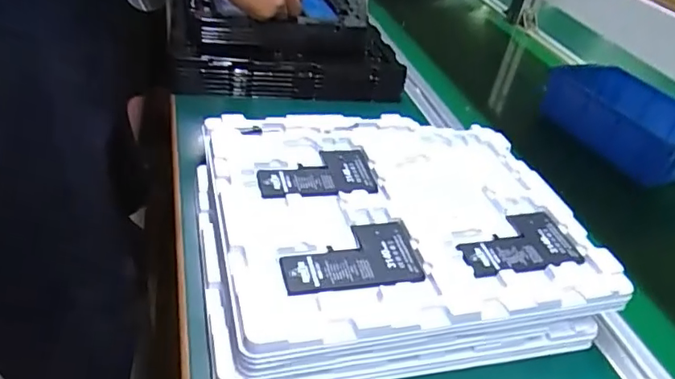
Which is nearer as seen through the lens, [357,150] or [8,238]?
[357,150]

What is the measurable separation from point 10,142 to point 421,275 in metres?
0.487

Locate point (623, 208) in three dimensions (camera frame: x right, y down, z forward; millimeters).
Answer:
(361, 24, 665)

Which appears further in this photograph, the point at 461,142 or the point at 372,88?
the point at 372,88

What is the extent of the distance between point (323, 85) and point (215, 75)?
0.427 feet

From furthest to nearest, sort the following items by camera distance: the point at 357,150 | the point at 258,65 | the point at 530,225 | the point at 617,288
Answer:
the point at 258,65
the point at 357,150
the point at 530,225
the point at 617,288

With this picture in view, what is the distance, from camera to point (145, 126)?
1087 millimetres

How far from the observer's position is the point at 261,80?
624 mm

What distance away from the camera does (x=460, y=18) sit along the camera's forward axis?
4.581ft

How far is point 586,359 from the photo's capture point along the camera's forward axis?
0.385 meters

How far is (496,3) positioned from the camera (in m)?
1.090

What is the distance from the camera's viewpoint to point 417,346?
0.343 metres

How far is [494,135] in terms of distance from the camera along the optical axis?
52.3cm

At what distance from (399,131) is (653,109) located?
0.387 meters

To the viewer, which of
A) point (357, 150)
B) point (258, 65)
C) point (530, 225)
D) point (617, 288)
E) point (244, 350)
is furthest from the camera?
point (258, 65)

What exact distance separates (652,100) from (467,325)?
492 millimetres

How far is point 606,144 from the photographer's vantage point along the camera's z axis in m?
0.659

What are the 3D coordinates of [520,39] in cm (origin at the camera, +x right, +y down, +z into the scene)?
(36.5, -30.1, 105.8)

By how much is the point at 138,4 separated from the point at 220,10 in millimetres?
113

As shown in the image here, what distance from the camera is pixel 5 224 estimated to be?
2.265 ft

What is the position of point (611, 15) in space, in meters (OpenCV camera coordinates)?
(0.302, -0.192, 0.582)

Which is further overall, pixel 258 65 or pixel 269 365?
pixel 258 65

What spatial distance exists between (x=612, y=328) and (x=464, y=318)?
5.04 inches
